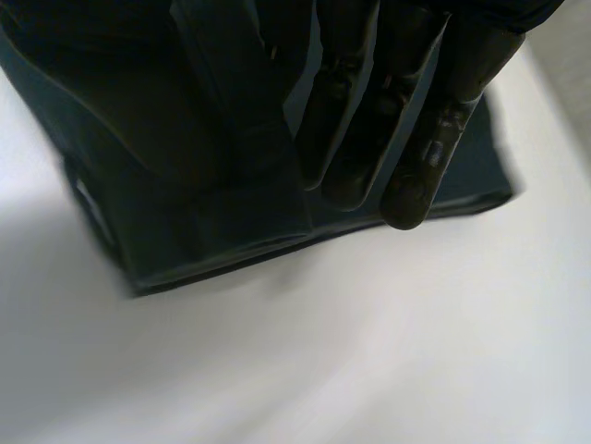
Which one is more in the foreground, pixel column 533, row 154 or pixel column 494, row 255?

Pixel column 494, row 255.

Estimate the camera's range to pixel column 518, row 204. Give it in cm. Roughly is fine.

36 centimetres.

Pixel column 424, row 276 or pixel column 326, row 390: which one is nearer the camera?

Pixel column 326, row 390.

depth check: pixel column 54, row 406 vs pixel column 484, row 343, which is farther

Pixel column 484, row 343.

